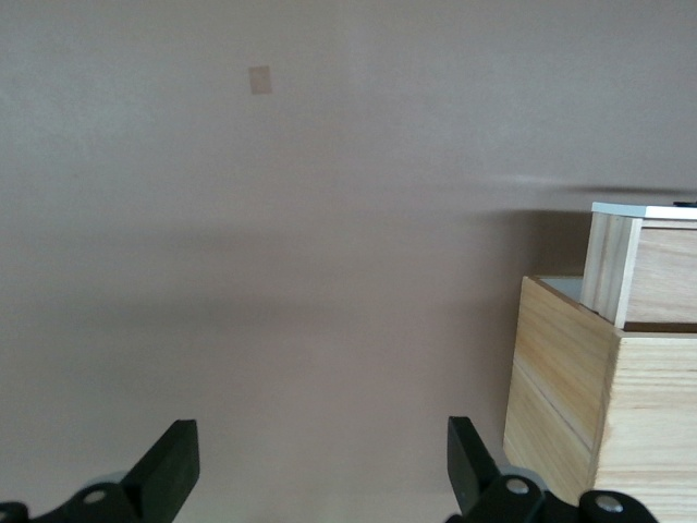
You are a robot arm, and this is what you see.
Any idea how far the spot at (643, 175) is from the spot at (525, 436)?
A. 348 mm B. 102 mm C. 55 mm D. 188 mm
A
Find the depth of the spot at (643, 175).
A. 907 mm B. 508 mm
B
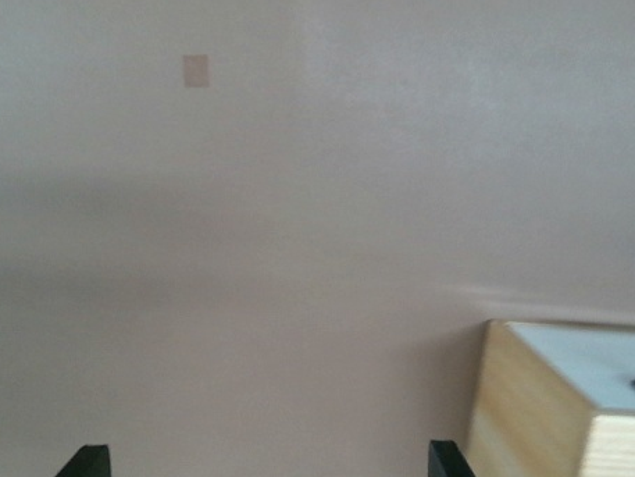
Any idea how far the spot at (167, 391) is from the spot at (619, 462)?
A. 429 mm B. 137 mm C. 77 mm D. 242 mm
A
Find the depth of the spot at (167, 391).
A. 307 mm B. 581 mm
B
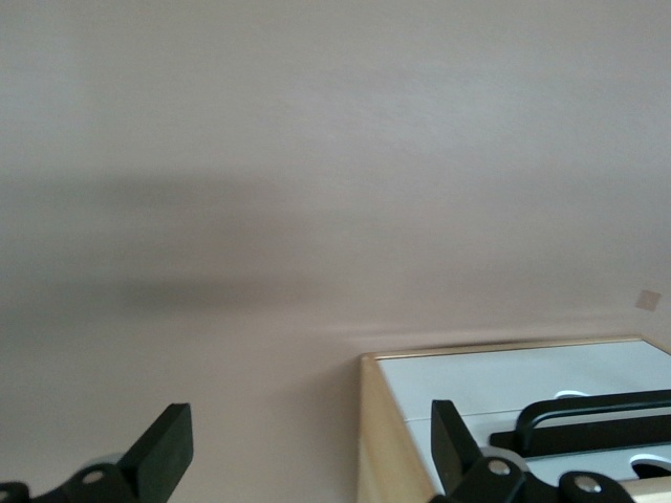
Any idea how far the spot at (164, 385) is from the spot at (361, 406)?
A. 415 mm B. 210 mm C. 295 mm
B
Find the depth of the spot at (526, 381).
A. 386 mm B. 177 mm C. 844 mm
A
